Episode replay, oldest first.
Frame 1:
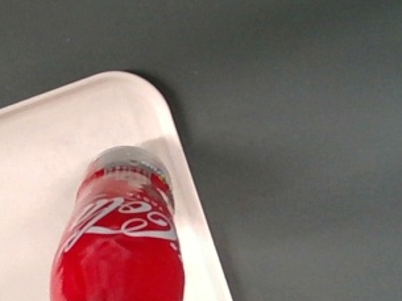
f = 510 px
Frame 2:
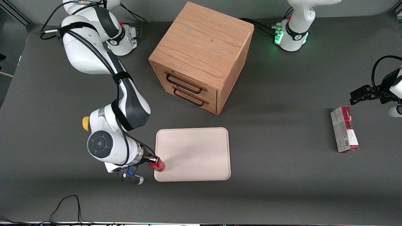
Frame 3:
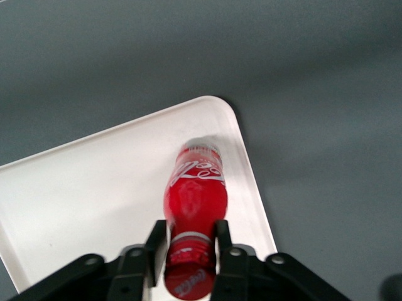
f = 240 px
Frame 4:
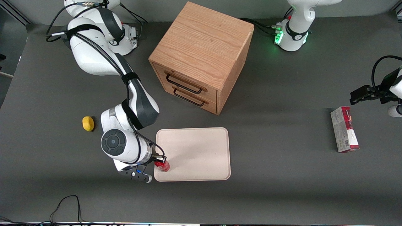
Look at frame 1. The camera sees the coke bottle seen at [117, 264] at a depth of 166 millimetres.
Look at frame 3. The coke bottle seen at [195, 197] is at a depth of 165 millimetres.
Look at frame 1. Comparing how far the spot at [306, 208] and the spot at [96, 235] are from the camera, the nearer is the spot at [96, 235].
